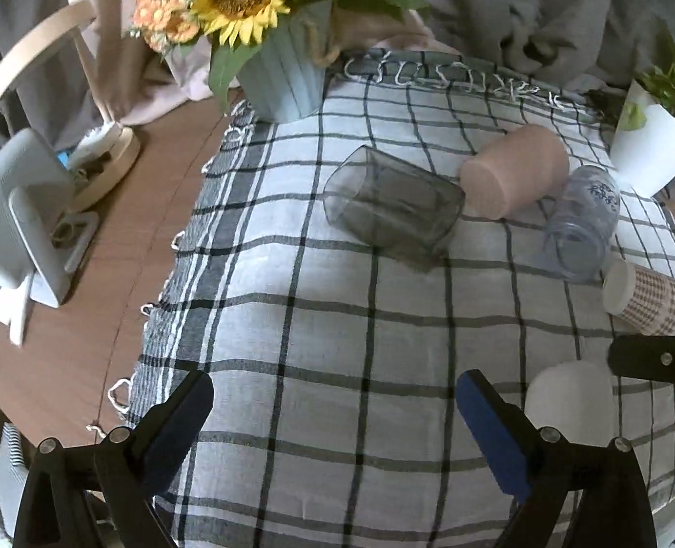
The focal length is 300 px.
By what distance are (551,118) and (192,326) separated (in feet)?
1.87

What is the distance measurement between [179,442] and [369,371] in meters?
0.14

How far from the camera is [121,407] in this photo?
0.625ft

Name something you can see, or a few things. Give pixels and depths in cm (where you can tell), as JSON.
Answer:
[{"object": "pale pink tumbler", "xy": [516, 171], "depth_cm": 21.1}, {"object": "white plant pot", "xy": [650, 151]}, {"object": "round wooden tabletop", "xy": [109, 298], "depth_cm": 24.8}, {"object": "clear bluish printed jar", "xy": [579, 229]}, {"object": "houndstooth paper cup", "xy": [648, 298]}, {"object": "smoky faceted glass", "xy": [394, 204]}]

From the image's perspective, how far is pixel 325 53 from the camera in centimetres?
28.5

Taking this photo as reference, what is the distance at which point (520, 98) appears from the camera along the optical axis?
0.36 m

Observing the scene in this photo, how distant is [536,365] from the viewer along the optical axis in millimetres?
184

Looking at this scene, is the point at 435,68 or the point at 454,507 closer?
the point at 454,507

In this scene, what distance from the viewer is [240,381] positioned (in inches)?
7.77

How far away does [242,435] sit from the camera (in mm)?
178

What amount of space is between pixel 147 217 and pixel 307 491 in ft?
1.07

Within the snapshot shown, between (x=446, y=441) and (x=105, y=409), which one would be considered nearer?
(x=446, y=441)

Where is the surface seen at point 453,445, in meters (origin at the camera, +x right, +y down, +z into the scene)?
(0.078, 0.113, 0.165)

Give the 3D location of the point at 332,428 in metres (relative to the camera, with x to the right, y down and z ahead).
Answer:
(-0.003, 0.101, 0.178)

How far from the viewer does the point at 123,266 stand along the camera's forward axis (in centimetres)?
26.6

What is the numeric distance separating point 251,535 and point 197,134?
47.7 cm

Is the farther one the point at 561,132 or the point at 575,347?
the point at 561,132

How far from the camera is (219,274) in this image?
24.2cm
